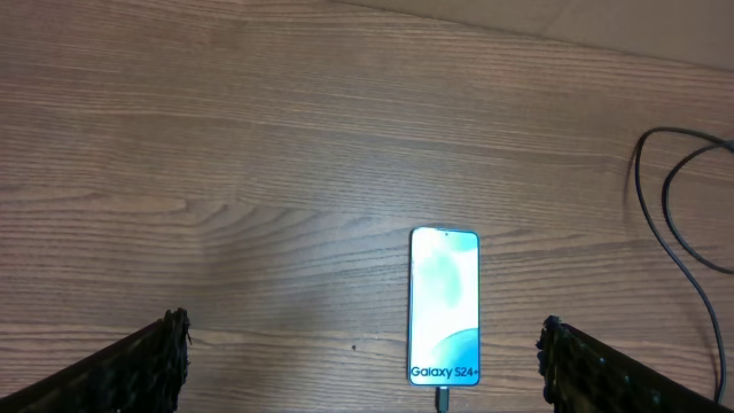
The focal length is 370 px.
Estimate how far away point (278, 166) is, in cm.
39.0
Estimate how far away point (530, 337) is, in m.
0.402
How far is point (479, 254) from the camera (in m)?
0.402
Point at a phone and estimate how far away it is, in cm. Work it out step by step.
Location: (444, 348)
Edges: (444, 228), (444, 384)
Size in pixels = 384 - 228 = 156 px
Actual size ~ 15.6 cm
Distance from the camera = focal length * actual size / size in pixels = 370 * 15.6 / 156 = 37.0 cm
